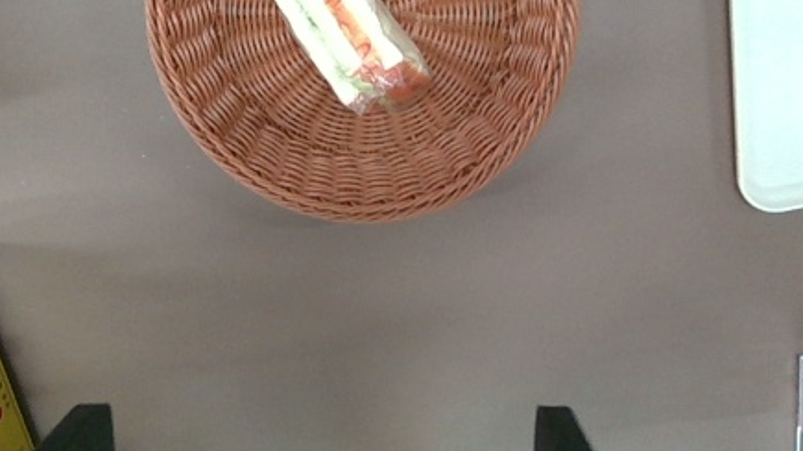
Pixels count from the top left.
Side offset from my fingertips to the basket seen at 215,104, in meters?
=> 0.109 to the left
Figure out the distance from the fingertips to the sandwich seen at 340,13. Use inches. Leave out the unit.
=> 12.7
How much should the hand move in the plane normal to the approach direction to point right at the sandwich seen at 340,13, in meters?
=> 0.013 to the left, 0.111 up
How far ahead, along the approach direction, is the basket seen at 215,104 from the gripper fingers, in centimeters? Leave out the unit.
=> 37.7
